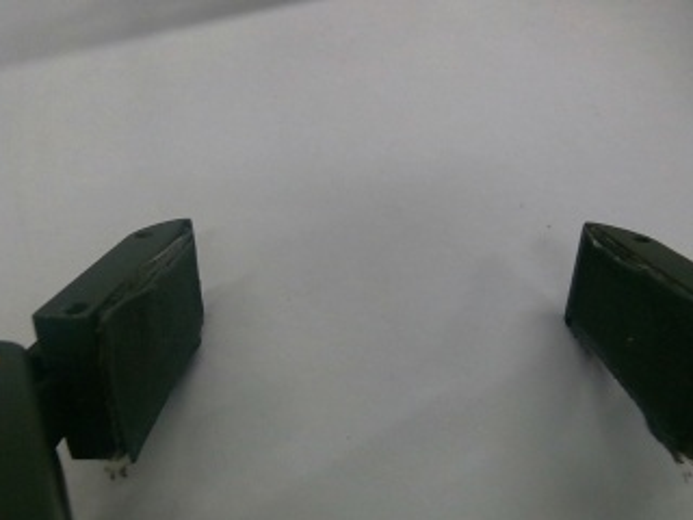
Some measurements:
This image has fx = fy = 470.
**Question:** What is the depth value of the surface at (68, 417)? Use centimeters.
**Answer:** Roughly 6.5 cm.

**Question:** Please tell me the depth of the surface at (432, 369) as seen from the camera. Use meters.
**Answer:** Depth: 0.102 m.

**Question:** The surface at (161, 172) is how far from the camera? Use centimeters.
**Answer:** Roughly 13.2 cm.

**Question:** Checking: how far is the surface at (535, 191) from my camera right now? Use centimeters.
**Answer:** The surface at (535, 191) sits about 12.9 cm away.

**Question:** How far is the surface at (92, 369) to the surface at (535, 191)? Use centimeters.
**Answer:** My estimate is 11.4 cm.

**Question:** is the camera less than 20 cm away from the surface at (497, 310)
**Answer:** Yes

